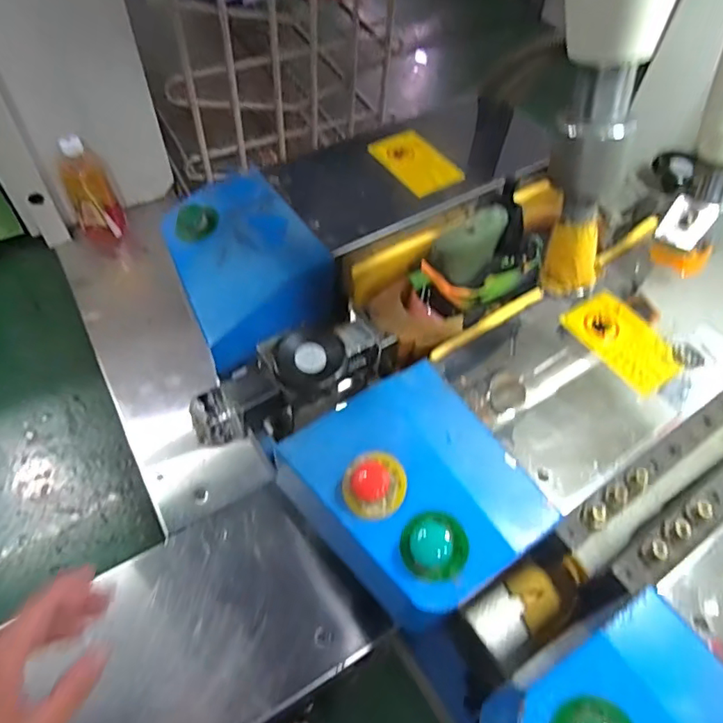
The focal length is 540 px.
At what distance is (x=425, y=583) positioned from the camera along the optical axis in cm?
45.0

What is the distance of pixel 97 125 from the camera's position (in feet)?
2.810

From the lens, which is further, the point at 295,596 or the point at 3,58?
the point at 3,58

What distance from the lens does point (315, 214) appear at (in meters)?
0.663

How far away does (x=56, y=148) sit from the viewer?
2.720 ft

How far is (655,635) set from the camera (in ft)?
1.275

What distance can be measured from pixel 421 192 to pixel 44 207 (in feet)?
2.045

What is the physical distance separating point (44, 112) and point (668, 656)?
999mm

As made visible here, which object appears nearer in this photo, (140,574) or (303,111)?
(140,574)

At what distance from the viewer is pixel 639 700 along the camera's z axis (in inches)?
14.60

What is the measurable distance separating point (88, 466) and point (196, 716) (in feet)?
1.173

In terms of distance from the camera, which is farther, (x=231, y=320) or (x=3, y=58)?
(x=3, y=58)

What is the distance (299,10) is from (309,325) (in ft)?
3.068

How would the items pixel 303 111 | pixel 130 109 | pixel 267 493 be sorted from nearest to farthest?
pixel 267 493
pixel 130 109
pixel 303 111

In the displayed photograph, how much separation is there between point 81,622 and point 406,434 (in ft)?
0.985

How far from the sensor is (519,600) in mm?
696

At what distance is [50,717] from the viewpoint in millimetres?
334

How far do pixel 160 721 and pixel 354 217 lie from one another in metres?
0.603

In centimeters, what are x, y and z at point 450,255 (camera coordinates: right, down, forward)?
(9.7, -11.5, 58.6)

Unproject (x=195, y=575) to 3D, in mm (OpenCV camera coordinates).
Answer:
(-201, 260, 652)

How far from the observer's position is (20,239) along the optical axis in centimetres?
91.8

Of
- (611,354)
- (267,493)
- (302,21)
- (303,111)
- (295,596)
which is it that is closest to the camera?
(611,354)

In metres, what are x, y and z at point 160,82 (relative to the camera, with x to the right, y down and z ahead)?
(-0.432, -0.599, 1.155)
